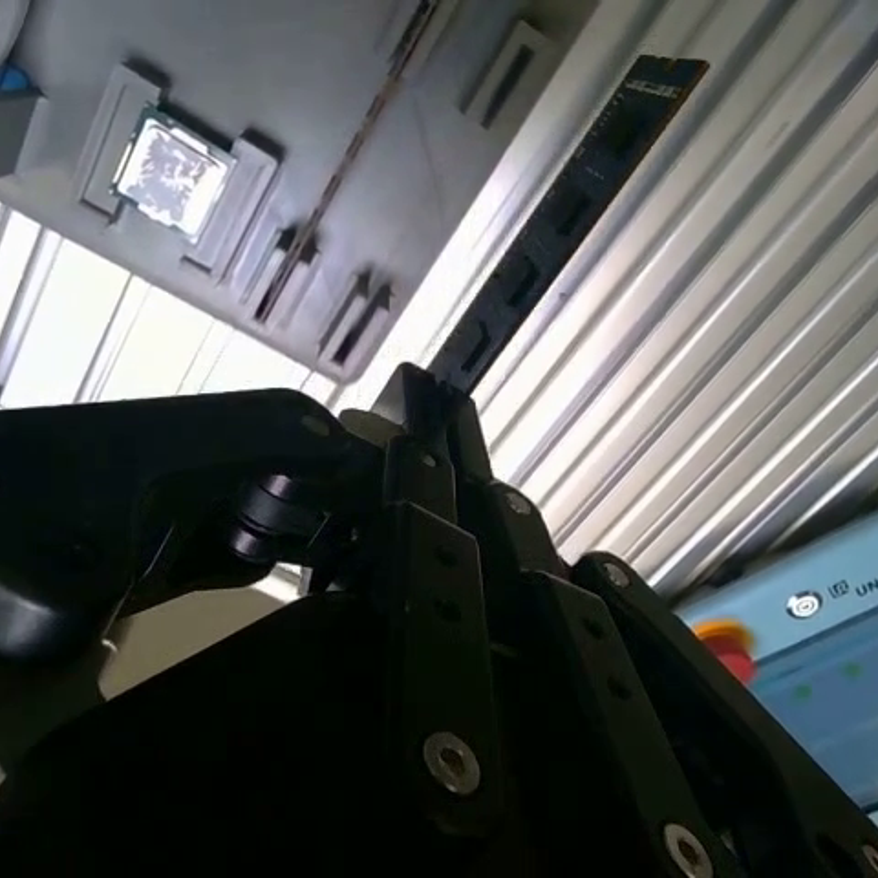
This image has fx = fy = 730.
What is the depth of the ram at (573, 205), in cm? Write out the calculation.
Actual size ≈ 7.2 cm
Opposite edges: (451, 384), (675, 59)
Size in pixels = sqrt((675 - 451)^2 + (384 - 59)^2) = 395 px
Depth = focal length * actual size / size in pixels = 730 * 7.2 / 395 = 13.3 cm
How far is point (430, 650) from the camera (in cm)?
7.4
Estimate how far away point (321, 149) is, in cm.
27.6
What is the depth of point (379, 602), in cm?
8.4
